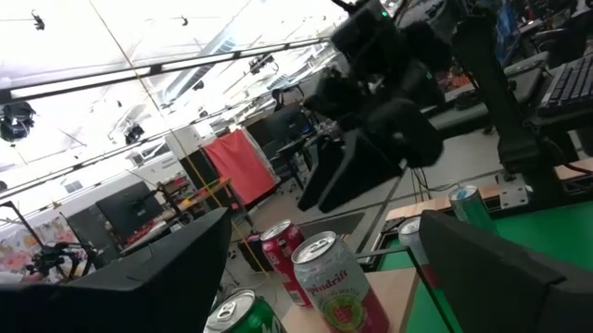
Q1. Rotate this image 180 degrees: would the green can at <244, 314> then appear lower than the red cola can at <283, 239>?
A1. No

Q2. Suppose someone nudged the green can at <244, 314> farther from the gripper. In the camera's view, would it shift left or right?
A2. Left

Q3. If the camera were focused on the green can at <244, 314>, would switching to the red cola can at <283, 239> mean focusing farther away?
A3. Yes

